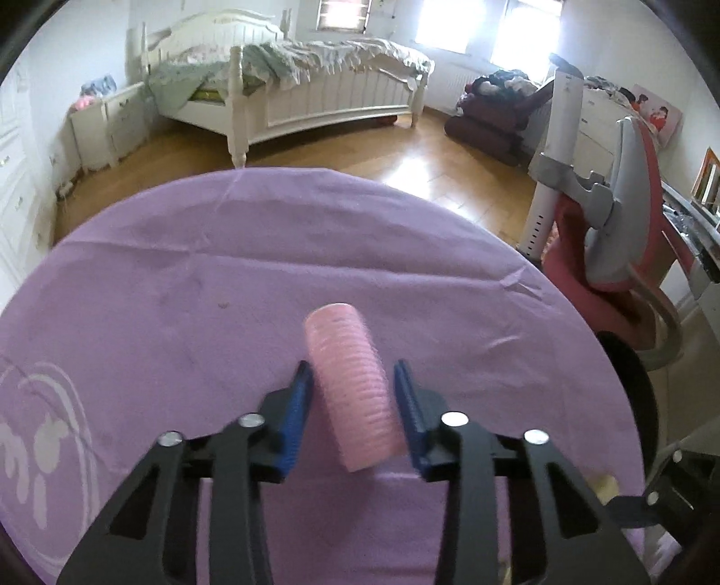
Q: How far into the scene is the white bed near (315,85), counting from the camera (millimetres)? No need to be exact. Say it as you would aloud.
A: one thousand two hundred thirty-one millimetres
Q: Distance from camera to the purple tablecloth near (225,292): does it exceed 300 millimetres?
A: no
Q: Tell which is farther away: the spot at pixel (426,441) or the pink ribbed roller near (353,387).
A: the pink ribbed roller near (353,387)
